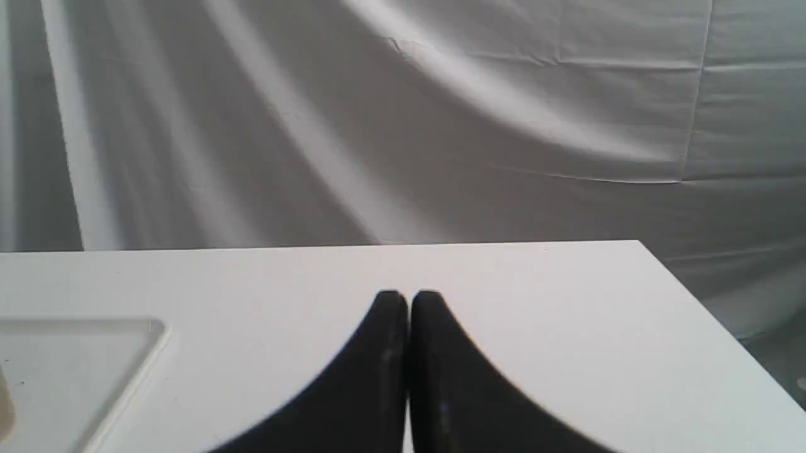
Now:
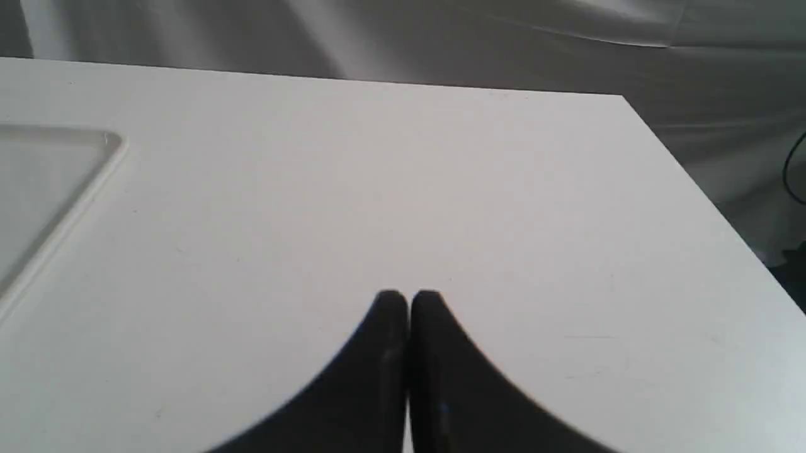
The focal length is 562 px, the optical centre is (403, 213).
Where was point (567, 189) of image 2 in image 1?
[597, 340]
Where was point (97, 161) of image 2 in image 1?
[141, 349]
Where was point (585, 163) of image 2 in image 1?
[613, 311]
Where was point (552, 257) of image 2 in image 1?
[591, 416]
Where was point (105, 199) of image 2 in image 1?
[148, 388]
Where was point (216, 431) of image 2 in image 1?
out of view
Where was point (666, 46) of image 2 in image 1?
[677, 182]
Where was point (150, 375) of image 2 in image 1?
out of view
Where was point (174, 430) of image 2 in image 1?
out of view
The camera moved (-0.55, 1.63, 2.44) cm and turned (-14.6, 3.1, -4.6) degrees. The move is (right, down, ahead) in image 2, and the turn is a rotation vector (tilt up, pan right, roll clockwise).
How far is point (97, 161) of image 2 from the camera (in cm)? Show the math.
Same point in image 1: (141, 349)
Lens distortion: small
With the camera's turn undone = (141, 349) rotated by (14.6, -3.1, 4.6) degrees = (105, 182)
Disparity in y = 182 − 161 = 21 px
Pixels from centre = 182 − 213 = -31 px
Depth = (focal length × move down − pixels from centre × move ahead) ÷ disparity = (562 × 1.63 − (-31) × 2.44) ÷ 21 = (916.06 − (-75.64)) ÷ 21 = 991.7 ÷ 21 = 47.2 cm
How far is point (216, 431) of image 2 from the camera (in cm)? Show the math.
Same point in image 1: out of view, so can't triangulate
Estimated depth ≈ 28.3 cm
